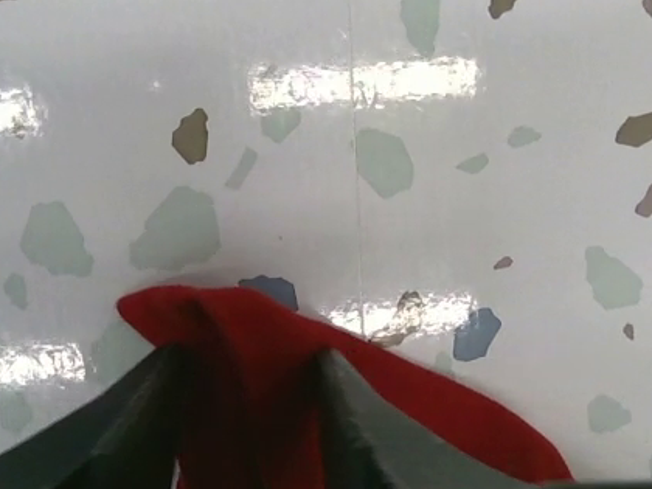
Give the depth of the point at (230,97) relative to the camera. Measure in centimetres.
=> 13.9 cm.
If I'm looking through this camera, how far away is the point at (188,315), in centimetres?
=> 14.3 cm.
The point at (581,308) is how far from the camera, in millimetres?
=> 170 mm.
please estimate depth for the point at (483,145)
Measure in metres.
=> 0.155 m.
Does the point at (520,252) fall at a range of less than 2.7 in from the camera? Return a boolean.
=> False
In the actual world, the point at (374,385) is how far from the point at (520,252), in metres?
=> 0.052 m.
